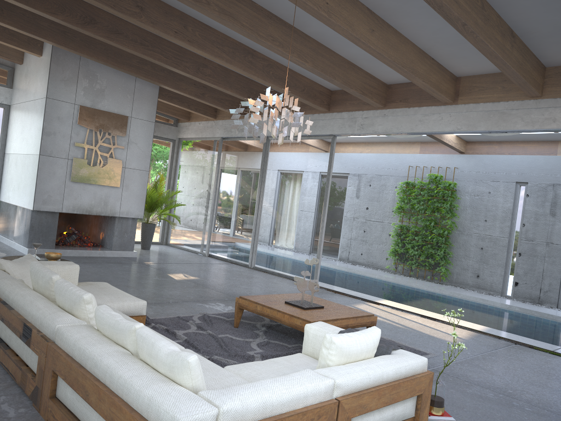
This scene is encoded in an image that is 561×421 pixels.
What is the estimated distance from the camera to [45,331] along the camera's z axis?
2957 millimetres

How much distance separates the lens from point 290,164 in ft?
31.2

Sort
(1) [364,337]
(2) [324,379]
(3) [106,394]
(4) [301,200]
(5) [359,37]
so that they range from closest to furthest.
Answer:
(3) [106,394] → (2) [324,379] → (1) [364,337] → (5) [359,37] → (4) [301,200]

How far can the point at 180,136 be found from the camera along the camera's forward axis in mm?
12222

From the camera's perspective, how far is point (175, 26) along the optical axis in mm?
6429

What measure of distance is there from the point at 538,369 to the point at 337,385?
3.62 meters

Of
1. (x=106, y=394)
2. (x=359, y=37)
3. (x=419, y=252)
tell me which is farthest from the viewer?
(x=419, y=252)

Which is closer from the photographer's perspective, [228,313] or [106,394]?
[106,394]

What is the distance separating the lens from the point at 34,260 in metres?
4.65

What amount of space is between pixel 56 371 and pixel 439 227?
10.0 meters

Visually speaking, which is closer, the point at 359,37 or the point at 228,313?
the point at 359,37

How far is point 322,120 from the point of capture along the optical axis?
880cm

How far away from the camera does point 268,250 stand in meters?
9.75

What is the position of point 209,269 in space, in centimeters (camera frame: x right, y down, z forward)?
(-134, 112, 912)

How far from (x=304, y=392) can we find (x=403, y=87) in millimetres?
6208

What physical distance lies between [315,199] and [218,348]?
4.89 metres

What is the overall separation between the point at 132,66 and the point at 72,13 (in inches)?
75.1

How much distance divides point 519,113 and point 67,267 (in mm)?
5761

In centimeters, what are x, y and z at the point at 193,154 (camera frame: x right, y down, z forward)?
(-211, -137, 1183)

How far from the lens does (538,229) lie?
394 inches

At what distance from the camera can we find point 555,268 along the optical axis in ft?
31.9

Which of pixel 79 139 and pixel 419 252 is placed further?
pixel 419 252

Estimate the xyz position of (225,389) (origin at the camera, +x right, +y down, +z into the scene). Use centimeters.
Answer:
(-25, 80, 219)
